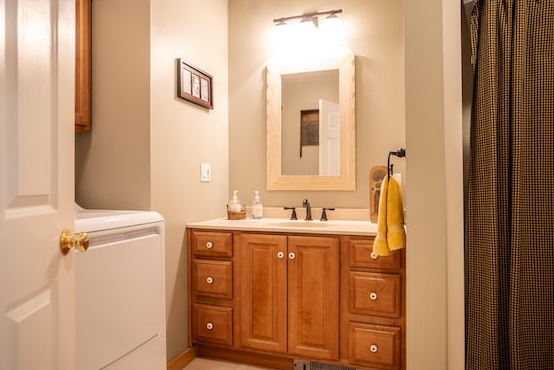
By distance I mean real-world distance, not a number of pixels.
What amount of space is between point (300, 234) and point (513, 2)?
4.87 ft

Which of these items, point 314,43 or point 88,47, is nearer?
point 88,47

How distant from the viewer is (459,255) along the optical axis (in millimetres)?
1480

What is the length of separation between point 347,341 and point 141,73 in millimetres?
1901

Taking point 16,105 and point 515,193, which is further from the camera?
point 515,193

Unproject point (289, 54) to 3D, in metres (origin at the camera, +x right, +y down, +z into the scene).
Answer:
(0.10, -1.00, 2.76)

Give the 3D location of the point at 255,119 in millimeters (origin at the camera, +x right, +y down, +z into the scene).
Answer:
(-171, -522, 2876)

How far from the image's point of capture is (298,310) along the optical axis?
7.13ft

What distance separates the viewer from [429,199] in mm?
1487

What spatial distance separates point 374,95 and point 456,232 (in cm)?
139

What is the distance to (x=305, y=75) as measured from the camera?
273cm

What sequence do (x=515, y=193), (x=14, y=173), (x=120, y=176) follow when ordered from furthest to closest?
(x=120, y=176)
(x=515, y=193)
(x=14, y=173)

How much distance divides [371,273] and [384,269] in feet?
0.25

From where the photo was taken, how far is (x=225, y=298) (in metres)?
2.31

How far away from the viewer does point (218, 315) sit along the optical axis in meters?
2.33

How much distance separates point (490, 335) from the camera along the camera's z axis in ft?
4.56

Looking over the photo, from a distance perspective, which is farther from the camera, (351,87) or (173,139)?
(351,87)

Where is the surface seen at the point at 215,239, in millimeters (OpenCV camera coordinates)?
(-393, 347, 2321)

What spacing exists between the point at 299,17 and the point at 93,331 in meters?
2.40

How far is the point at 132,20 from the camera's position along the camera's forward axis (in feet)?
6.59

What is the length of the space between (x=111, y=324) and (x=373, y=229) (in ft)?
4.71

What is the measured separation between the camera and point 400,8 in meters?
2.51

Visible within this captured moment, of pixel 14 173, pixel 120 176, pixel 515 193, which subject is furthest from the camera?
pixel 120 176
